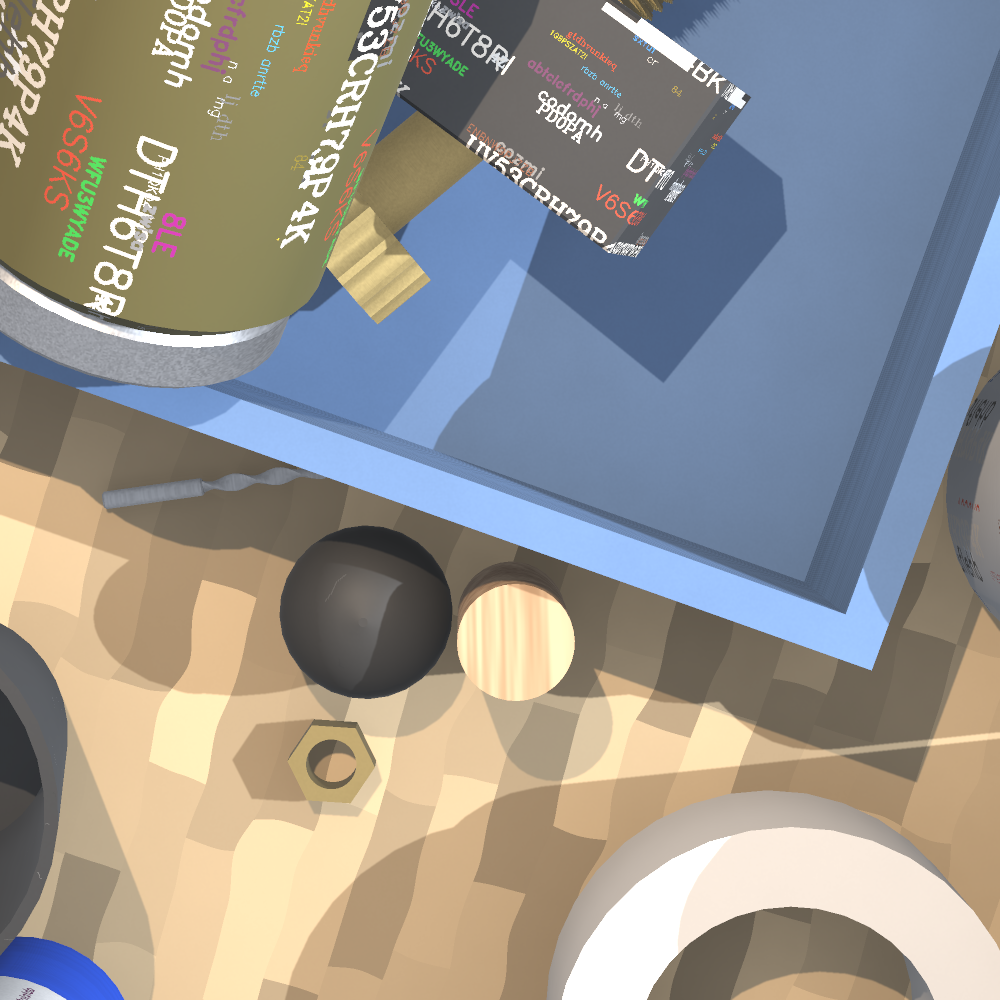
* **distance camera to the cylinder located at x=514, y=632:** 24 inches
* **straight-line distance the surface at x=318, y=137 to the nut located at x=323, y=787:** 8 inches
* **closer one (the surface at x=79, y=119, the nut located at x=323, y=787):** the surface at x=79, y=119
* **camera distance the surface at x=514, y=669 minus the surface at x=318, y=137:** 3 inches
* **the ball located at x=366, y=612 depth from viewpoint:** 24 inches
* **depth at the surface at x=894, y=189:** 26 inches
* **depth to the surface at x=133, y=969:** 26 inches
